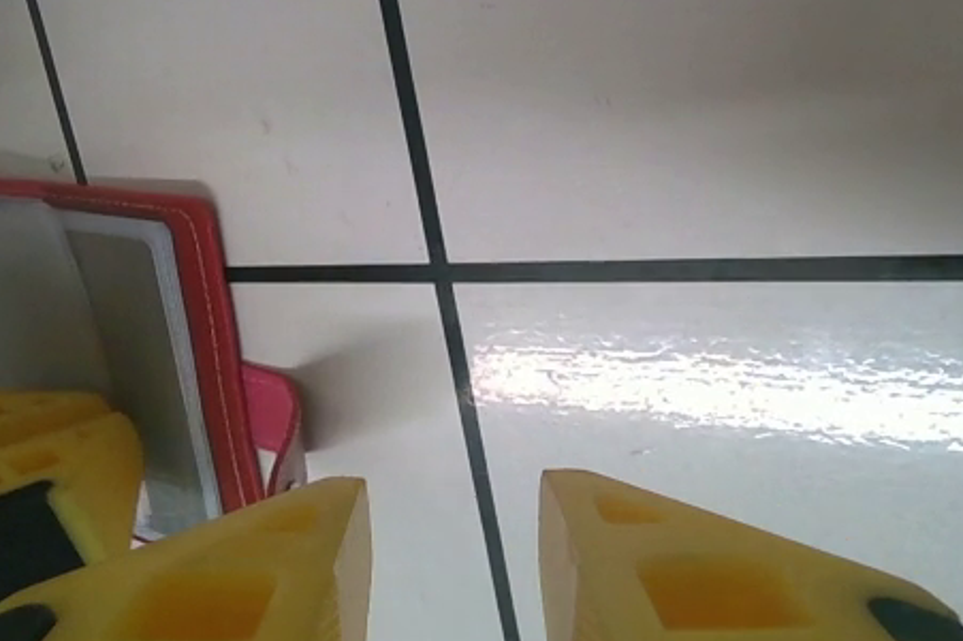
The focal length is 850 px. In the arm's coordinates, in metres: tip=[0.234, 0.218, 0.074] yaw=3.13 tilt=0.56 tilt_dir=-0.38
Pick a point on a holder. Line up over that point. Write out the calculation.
Holder: pixel (206, 327)
Spot straight below the gripper: (637, 319)
Offset right in the image: about -0.100 m
Offset up in the image: about -0.019 m
Image right, in the arm's axes = (cos(yaw), sin(yaw)) = (cos(3.13), sin(3.13)) = (-1.000, 0.012)
Image up, in the arm's axes = (-sin(yaw), cos(yaw)) = (-0.012, -1.000)
Move = offset right * image right + offset up * image up = -0.100 * (-1.000, 0.012) + (-0.019) * (-0.012, -1.000) = (0.100, 0.018) m
New position = tip + move = (0.234, 0.218) + (0.100, 0.018) = (0.334, 0.236) m
Length of the move = sqrt(0.100^2 + 0.018^2) = 0.102 m
Already lined up (within 0.02 m)? 0.102 >= 0.02, so no
